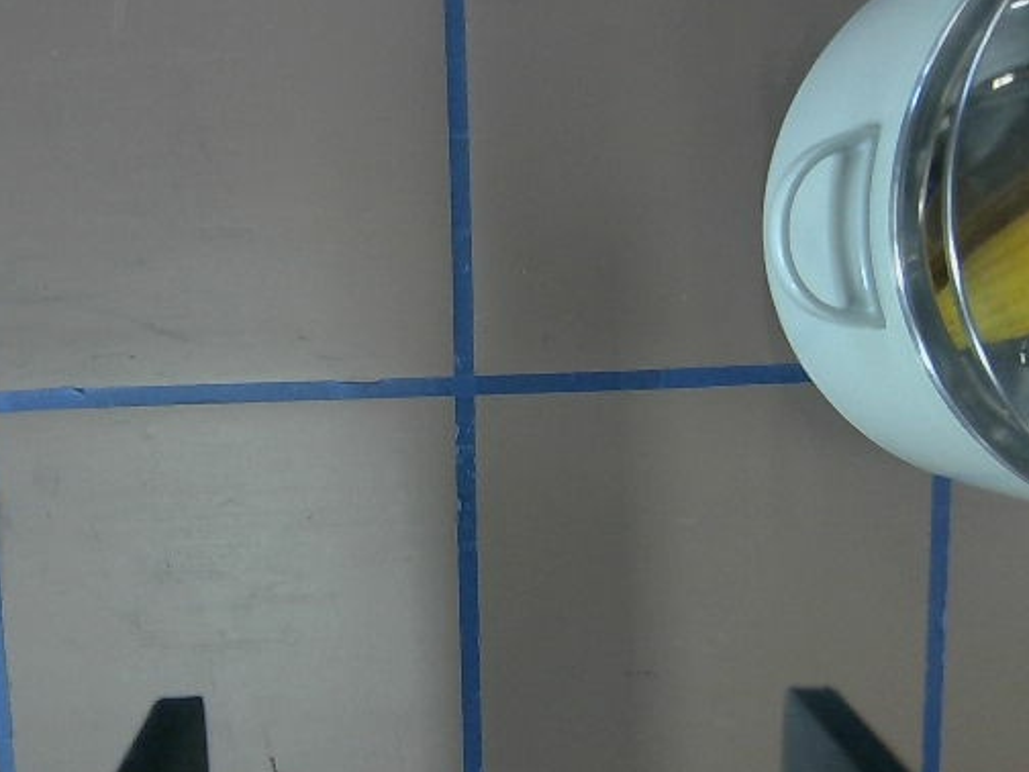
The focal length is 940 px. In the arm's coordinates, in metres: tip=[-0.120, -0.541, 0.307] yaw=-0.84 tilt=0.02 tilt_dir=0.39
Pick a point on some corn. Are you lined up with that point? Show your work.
Corn: pixel (1013, 268)
Spot straight below the gripper: (436, 434)
Gap right in the image: about 0.234 m
Gap up in the image: about 0.077 m
Image right, in the arm's axes = (cos(yaw), sin(yaw)) = (cos(-0.84), sin(-0.84)) = (0.667, -0.745)
Image up, in the arm's axes = (-sin(yaw), cos(yaw)) = (0.745, 0.667)
Move = gap right * image right + gap up * image up = 0.234 * (0.667, -0.745) + 0.077 * (0.745, 0.667) = (0.213, -0.123) m
New position = tip + move = (-0.120, -0.541) + (0.213, -0.123) = (0.093, -0.664) m
Length of the move = sqrt(0.213^2 + (-0.123)^2) = 0.246 m
Lined up (within 0.02 m)? 0.246 >= 0.02, so no
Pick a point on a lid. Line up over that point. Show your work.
Lid: pixel (976, 244)
Spot straight below the gripper: (436, 434)
Gap right in the image: about 0.230 m
Gap up in the image: about 0.088 m
Image right, in the arm's axes = (cos(yaw), sin(yaw)) = (cos(-0.84), sin(-0.84)) = (0.667, -0.745)
Image up, in the arm's axes = (-sin(yaw), cos(yaw)) = (0.745, 0.667)
Move = gap right * image right + gap up * image up = 0.230 * (0.667, -0.745) + 0.088 * (0.745, 0.667) = (0.219, -0.113) m
New position = tip + move = (-0.120, -0.541) + (0.219, -0.113) = (0.099, -0.654) m
Length of the move = sqrt(0.219^2 + (-0.113)^2) = 0.246 m
Already lined up (within 0.02 m)? 0.246 >= 0.02, so no
